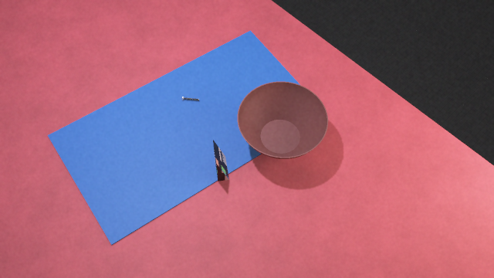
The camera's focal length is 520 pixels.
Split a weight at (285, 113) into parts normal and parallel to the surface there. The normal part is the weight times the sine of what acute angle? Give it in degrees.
41
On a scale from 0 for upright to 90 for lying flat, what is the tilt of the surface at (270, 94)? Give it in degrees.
31
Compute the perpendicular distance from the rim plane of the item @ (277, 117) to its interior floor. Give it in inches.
2.4
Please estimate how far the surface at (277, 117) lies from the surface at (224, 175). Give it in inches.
6.2
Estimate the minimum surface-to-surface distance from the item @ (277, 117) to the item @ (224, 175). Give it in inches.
1.8
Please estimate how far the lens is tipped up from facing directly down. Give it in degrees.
31
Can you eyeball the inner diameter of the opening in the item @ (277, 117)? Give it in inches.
6.0
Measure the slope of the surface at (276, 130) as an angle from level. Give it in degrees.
0
